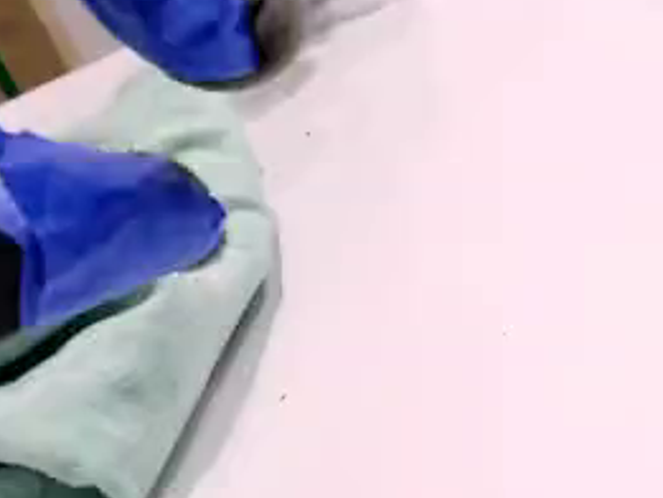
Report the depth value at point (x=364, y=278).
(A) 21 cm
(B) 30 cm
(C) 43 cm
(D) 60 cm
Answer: (A) 21 cm
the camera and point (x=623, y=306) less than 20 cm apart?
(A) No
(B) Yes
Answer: (B) Yes
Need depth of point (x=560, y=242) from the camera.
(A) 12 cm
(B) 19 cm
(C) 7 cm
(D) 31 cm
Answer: (B) 19 cm
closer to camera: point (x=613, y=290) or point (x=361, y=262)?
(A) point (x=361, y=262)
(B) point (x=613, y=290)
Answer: (B) point (x=613, y=290)
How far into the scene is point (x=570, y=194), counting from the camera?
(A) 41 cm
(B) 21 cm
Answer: (B) 21 cm
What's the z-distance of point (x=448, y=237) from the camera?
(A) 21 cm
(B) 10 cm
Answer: (A) 21 cm
